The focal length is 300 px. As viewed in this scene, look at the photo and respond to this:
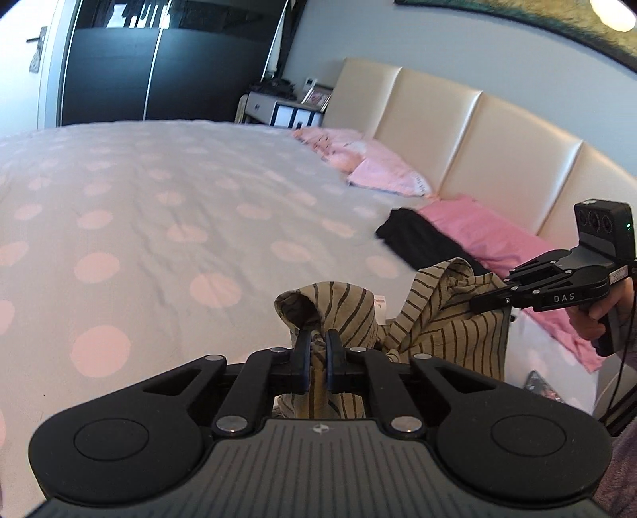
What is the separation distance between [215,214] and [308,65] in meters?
1.866

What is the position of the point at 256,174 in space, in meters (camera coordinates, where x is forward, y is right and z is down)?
(0.806, -0.185, -0.256)

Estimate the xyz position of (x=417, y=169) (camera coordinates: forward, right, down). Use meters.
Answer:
(1.238, 0.433, -0.424)

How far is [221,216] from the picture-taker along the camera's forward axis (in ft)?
1.841

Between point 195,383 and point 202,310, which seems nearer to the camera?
point 195,383

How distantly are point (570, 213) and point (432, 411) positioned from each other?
110.5 cm

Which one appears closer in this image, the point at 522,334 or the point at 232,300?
the point at 232,300

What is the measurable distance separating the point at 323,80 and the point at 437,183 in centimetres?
115.9

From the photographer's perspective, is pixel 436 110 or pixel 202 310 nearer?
pixel 202 310

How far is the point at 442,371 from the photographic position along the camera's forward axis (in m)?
0.080

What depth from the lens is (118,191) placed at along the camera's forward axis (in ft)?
1.719

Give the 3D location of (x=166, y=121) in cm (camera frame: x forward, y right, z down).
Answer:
(109.7, -69.6, -64.2)

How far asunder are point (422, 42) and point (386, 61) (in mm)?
252

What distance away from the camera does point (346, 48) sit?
1535 millimetres

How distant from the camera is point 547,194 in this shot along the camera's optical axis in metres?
0.813

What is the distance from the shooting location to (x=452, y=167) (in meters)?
1.104

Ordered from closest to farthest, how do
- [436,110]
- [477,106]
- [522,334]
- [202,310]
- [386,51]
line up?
[202,310], [522,334], [477,106], [436,110], [386,51]

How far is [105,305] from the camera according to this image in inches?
11.76

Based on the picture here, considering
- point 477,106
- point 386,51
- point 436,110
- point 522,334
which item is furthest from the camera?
point 386,51

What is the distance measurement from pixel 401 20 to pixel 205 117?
1.544 m

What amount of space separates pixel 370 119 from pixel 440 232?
929mm

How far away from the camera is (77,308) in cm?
27.5

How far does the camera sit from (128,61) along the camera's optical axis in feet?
4.415
